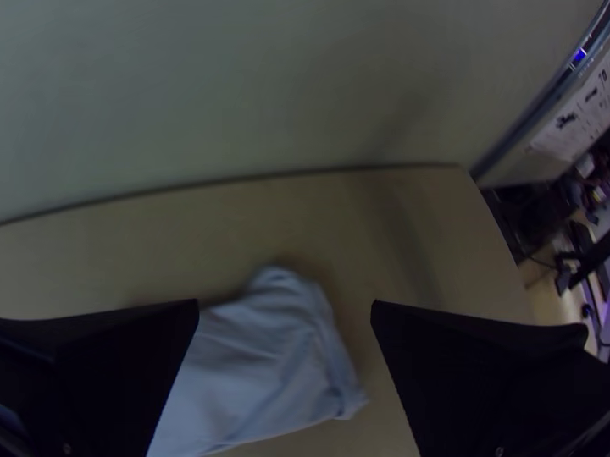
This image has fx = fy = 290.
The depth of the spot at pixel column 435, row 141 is 24.5 inches.
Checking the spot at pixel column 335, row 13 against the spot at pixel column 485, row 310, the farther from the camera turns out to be the spot at pixel column 485, row 310.
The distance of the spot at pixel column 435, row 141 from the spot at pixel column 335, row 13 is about 17.1 inches.
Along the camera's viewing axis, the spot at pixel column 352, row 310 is 17.6 inches out.
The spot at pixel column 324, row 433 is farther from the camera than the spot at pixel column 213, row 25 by 3.3 inches.
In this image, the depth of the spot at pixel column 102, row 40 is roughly 8.1 inches.
